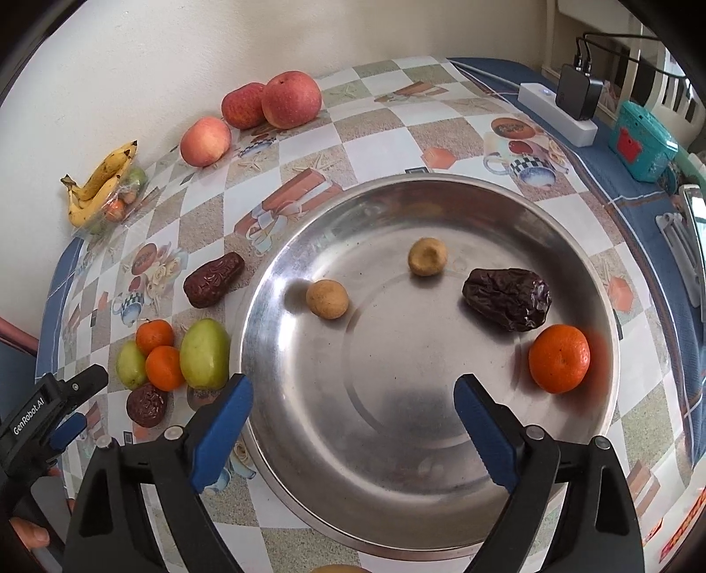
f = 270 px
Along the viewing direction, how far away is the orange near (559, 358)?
about 4.4 inches

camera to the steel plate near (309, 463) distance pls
about 5.4 inches

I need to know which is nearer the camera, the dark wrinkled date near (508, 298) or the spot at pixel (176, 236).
the dark wrinkled date near (508, 298)

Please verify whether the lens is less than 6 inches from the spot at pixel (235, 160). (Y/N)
N

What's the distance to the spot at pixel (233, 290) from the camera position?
about 8.2 inches

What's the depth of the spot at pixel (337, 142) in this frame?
about 9.4 inches

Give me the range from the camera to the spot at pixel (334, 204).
about 6.9 inches

